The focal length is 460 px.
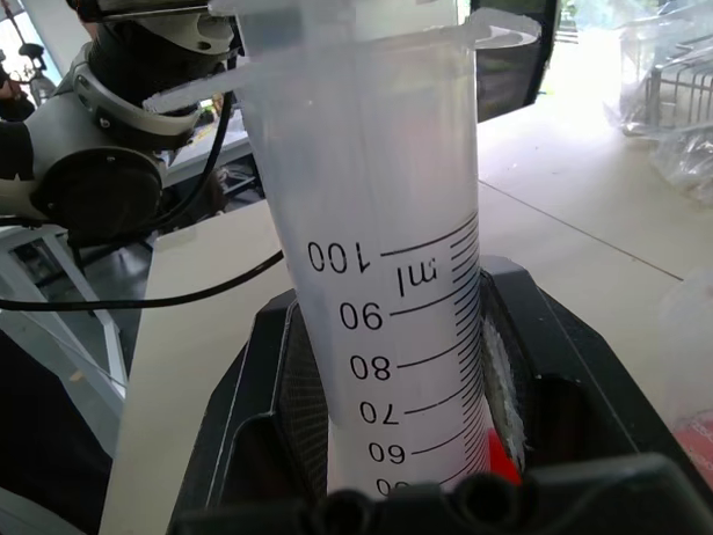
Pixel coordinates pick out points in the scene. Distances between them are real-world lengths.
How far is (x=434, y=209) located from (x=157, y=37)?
190mm

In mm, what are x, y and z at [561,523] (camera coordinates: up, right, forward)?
(-30, 24, 53)

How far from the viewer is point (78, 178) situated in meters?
0.224

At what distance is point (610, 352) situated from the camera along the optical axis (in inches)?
2.49

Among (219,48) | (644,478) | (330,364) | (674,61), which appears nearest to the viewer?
(644,478)

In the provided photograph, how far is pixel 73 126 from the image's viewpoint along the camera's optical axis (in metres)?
0.219

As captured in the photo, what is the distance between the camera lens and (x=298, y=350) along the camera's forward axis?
0.243 ft

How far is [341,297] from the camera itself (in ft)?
0.224

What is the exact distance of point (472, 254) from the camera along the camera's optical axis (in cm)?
7.2

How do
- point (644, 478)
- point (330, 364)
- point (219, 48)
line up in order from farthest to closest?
1. point (219, 48)
2. point (330, 364)
3. point (644, 478)

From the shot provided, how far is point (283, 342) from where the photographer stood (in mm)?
71

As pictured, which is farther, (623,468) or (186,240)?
(186,240)

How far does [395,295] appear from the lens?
67mm

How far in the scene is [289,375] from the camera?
6.6 centimetres

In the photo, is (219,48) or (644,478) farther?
(219,48)

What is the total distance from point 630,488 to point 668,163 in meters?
0.434

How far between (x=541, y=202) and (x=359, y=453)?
386 mm

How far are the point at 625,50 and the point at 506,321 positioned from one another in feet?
1.655

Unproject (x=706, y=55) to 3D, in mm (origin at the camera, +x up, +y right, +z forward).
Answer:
(186, 306, 399)

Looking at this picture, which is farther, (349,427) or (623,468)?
(349,427)

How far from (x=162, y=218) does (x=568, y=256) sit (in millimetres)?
280

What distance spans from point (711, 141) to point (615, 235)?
114mm

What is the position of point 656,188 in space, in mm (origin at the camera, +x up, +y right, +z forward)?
(70, 263, 399)
